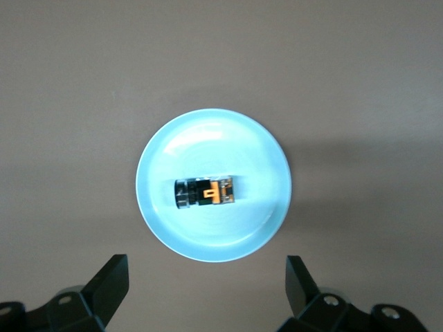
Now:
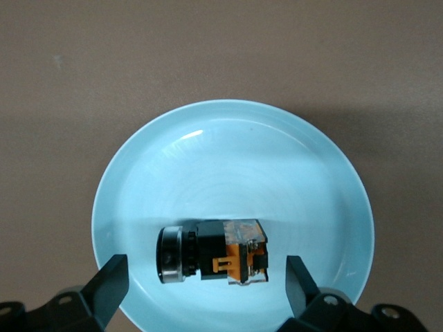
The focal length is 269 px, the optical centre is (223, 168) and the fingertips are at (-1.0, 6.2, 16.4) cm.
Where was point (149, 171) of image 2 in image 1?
[167, 151]
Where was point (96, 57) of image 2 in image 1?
[135, 91]
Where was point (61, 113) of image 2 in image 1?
[115, 122]
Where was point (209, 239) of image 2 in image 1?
[201, 182]
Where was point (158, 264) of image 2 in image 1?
[175, 197]
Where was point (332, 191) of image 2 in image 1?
[267, 155]
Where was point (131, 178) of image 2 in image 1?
[156, 156]
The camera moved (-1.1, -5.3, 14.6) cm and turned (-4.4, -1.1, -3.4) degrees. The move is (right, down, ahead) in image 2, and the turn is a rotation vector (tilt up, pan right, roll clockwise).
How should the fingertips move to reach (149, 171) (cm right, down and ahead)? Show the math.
In image 1: (167, 151)
Lens distortion: small
Without the rotation = (167, 151) rotated by (4.4, 1.1, 3.4) degrees = (174, 127)
Disparity in y = 127 - 171 = -44 px
Pixels from centre = 127 - 168 = -41 px
Depth = (focal length * move down - pixels from centre * move ahead) / disparity = (269 * (-5.3) - (-41) * 14.6) / (-44) = (-1425.7 - (-598.6)) / (-44) = -827.1 / (-44) = 18.8 cm
Right of the camera = (x - centre x) * depth / focal length = (149 - 223) * 18.8 / 269 = -5.2 cm
Down from the camera = (y - centre y) * depth / focal length = (171 - 168) * 18.8 / 269 = 0.2 cm
From the fingertips = (right, down, depth) - fingertips = (-5.2, 0.2, 18.8) - (-1.0, 6.2, 16.4) = (-4.2, -6.0, 2.4) cm
Between the fingers? no
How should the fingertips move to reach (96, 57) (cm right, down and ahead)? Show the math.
In image 1: (135, 91)
Lens distortion: small
Without the rotation = (135, 91) rotated by (4.4, 1.1, 3.4) degrees = (144, 64)
Disparity in x = 144 - 96 = 48 px
Pixels from centre = 144 - 223 = -79 px
Depth = (focal length * move right - pixels from centre * move ahead) / disparity = (269 * (-1.1) - (-79) * 14.6) / 48 = (-295.9 - (-1153.4)) / 48 = 857.5 / 48 = 17.9 cm
Right of the camera = (x - centre x) * depth / focal length = (96 - 223) * 17.9 / 269 = -8.5 cm
Down from the camera = (y - centre y) * depth / focal length = (57 - 168) * 17.9 / 269 = -7.4 cm
From the fingertips = (right, down, depth) - fingertips = (-8.5, -7.4, 17.9) - (-1.0, 6.2, 16.4) = (-7.5, -13.6, 1.5) cm
Between the fingers? no
